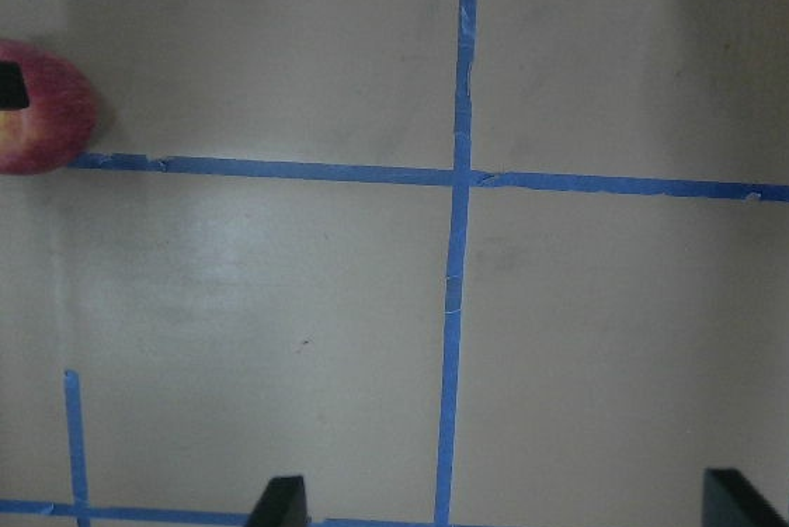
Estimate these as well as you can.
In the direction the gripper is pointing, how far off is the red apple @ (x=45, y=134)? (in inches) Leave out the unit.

7.6

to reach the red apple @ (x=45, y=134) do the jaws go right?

nope

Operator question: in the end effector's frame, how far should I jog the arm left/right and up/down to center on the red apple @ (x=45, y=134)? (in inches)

left by 8.9, up by 3.9

